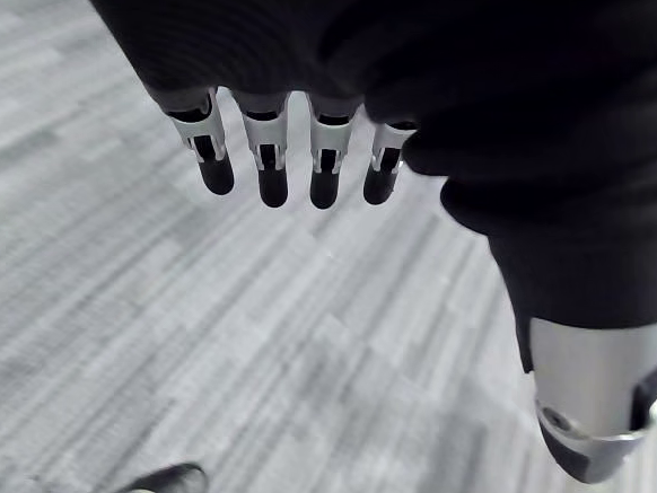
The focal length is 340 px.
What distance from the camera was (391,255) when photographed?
0.784m

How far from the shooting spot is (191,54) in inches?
2.79

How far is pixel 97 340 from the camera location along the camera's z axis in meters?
0.521

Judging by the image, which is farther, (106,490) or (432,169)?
(106,490)

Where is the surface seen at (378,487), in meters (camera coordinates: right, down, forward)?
(0.086, 0.411, 0.575)

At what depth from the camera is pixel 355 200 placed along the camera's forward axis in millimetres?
802

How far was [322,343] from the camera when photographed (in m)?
0.638

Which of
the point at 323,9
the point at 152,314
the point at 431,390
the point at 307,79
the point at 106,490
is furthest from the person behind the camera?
the point at 431,390

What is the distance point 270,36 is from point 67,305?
0.613 metres

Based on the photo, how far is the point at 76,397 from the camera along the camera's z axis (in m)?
0.485

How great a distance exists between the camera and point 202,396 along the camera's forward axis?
53.5 cm

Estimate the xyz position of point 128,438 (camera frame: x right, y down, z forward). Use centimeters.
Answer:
(-28.1, 26.9, 48.6)

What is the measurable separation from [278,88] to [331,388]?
605mm

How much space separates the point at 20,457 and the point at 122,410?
0.119 meters

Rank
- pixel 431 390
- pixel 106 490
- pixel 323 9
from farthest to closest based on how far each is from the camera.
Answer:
pixel 431 390, pixel 106 490, pixel 323 9

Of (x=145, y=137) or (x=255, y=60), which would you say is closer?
(x=255, y=60)

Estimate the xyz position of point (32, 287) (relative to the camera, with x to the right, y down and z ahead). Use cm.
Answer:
(-43.9, 6.0, 51.9)

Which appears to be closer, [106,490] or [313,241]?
[106,490]

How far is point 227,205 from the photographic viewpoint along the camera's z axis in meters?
0.677

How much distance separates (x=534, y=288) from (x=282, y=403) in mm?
554

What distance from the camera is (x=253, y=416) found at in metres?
0.548

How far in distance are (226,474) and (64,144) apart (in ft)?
2.010

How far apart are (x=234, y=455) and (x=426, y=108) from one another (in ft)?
1.935
